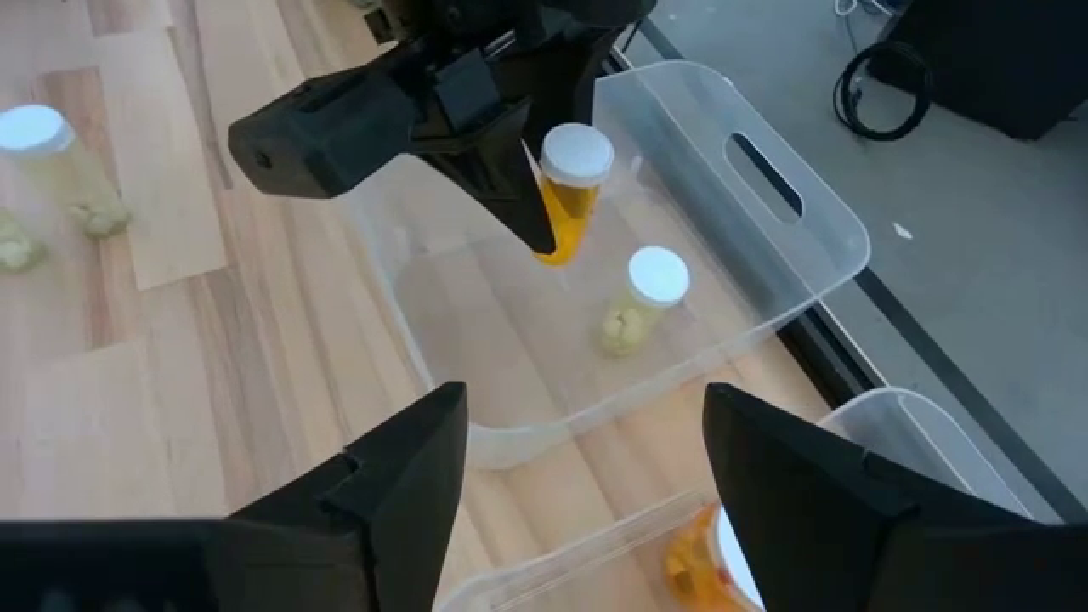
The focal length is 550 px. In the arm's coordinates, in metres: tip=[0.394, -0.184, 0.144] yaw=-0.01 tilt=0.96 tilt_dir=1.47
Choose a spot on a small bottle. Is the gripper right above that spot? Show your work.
Small bottle: pixel (39, 141)
Going straight down, the gripper lands at: (527, 547)
Offset right in the image ≈ -0.212 m
Offset up in the image ≈ 0.140 m
Image right, in the arm's axes = (cos(yaw), sin(yaw)) = (cos(-0.01), sin(-0.01)) = (1.000, -0.010)
Image up, in the arm's axes = (-sin(yaw), cos(yaw)) = (0.010, 1.000)
Move = offset right × image right + offset up × image up = -0.212 × (1.000, -0.010) + 0.140 × (0.010, 1.000) = (-0.211, 0.142) m
New position = tip + move = (0.394, -0.184) + (-0.211, 0.142) = (0.183, -0.042) m
Distance to move = √((-0.211)² + 0.142²) = 0.254 m
Lined up (within 0.02 m)? 0.254 ≥ 0.02, so no
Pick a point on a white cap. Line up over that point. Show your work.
White cap: pixel (575, 155)
Going straight down, the gripper lands at: (527, 547)
Offset right in the image ≈ 0.007 m
Offset up in the image ≈ 0.116 m
Image right, in the arm's axes = (cos(yaw), sin(yaw)) = (cos(-0.01), sin(-0.01)) = (1.000, -0.010)
Image up, in the arm's axes = (-sin(yaw), cos(yaw)) = (0.010, 1.000)
Move = offset right × image right + offset up × image up = 0.007 × (1.000, -0.010) + 0.116 × (0.010, 1.000) = (0.008, 0.116) m
New position = tip + move = (0.394, -0.184) + (0.008, 0.116) = (0.402, -0.068) m
Distance to move = √(0.008² + 0.116²) = 0.116 m
Already lined up (within 0.02 m)? 0.116 ≥ 0.02, so no
